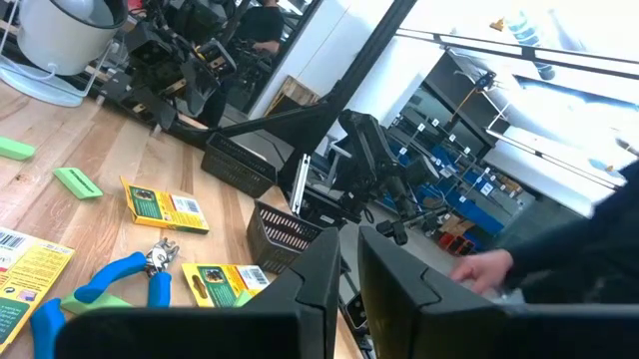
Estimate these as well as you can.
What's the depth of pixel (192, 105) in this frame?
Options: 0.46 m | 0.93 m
0.46 m
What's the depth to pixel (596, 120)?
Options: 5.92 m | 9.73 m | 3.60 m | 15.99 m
3.60 m
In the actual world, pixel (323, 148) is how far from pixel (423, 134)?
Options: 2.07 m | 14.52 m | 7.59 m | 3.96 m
2.07 m
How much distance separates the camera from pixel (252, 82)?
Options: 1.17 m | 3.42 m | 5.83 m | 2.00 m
2.00 m
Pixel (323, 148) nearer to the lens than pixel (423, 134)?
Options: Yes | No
Yes
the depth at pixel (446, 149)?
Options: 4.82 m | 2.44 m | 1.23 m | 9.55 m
4.82 m
